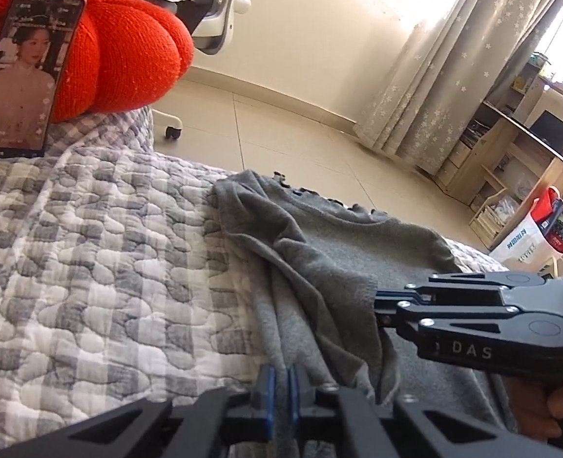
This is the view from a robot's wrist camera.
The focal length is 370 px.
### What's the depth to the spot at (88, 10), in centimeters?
roughly 31 centimeters

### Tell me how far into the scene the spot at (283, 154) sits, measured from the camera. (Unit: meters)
roughly 1.59 meters

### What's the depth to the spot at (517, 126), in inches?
roughly 70 inches

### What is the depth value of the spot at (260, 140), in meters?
roughly 1.61 meters

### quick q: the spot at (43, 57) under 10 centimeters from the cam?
no

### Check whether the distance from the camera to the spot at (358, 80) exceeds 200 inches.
no

